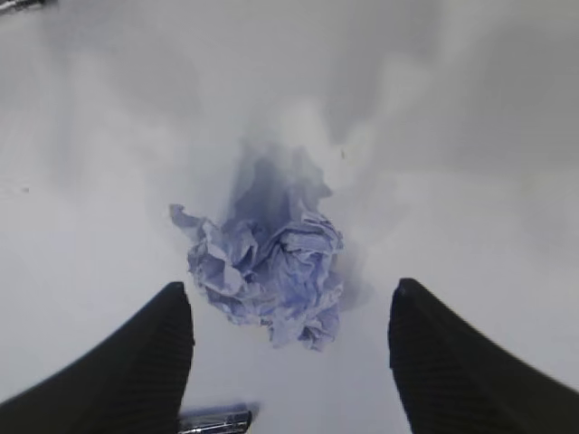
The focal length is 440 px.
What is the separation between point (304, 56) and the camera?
18.4 cm

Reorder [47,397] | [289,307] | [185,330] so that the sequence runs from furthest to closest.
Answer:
[289,307], [185,330], [47,397]

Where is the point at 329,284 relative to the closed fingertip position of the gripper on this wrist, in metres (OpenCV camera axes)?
(0.017, 0.011, 0.068)

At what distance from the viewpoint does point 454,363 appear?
78 mm

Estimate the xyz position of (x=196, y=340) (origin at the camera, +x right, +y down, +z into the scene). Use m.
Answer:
(-0.047, 0.070, 0.220)

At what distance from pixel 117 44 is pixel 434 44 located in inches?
5.13

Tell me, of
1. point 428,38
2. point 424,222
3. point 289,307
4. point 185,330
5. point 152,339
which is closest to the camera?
point 152,339

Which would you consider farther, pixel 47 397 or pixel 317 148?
pixel 317 148

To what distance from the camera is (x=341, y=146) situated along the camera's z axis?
194mm

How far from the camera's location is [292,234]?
0.177 meters

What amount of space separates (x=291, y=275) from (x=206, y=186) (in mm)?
62

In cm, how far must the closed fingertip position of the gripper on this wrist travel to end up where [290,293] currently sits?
4.1

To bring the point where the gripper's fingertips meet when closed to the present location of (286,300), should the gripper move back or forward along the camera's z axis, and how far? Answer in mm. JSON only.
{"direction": "forward", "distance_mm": 40}

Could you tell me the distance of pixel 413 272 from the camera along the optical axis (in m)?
0.210

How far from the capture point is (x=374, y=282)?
211 mm

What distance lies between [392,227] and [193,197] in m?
0.092

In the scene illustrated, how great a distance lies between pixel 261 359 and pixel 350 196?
3.71 inches

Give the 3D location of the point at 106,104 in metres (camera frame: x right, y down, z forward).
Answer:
(-0.079, -0.041, 0.191)

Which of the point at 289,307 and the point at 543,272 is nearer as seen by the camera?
the point at 289,307

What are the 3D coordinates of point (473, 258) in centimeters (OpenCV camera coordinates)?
(8.4, 2.7, 20.7)

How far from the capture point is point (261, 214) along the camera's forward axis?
20.3 centimetres

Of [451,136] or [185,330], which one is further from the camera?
[451,136]

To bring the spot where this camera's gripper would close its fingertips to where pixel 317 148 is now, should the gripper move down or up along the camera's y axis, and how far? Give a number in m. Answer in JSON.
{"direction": "up", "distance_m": 0.048}

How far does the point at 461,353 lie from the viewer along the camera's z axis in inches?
3.17

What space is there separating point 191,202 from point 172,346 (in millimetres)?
108

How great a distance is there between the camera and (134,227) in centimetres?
20.6

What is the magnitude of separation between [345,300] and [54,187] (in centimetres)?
14.4
